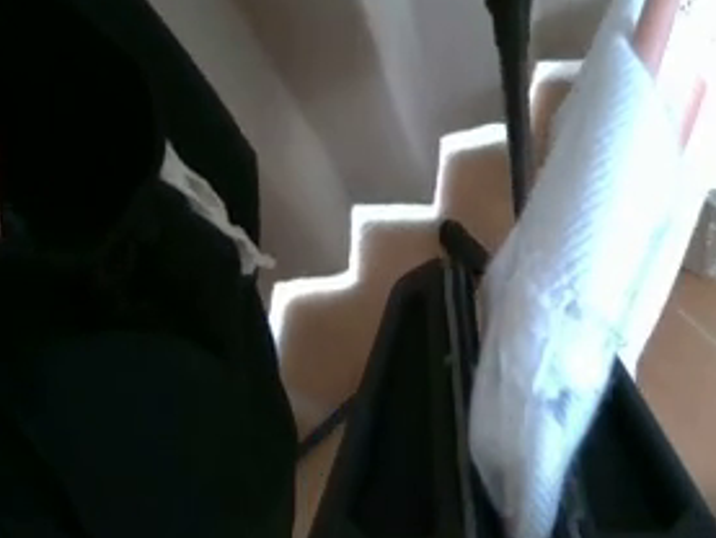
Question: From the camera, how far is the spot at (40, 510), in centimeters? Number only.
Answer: 32.3

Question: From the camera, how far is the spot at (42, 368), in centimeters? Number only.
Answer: 33.6

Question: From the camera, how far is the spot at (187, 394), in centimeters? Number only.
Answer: 41.2

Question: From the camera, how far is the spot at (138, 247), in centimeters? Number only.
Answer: 38.7

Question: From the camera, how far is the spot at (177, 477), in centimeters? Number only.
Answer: 38.9

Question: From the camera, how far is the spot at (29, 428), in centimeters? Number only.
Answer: 32.5

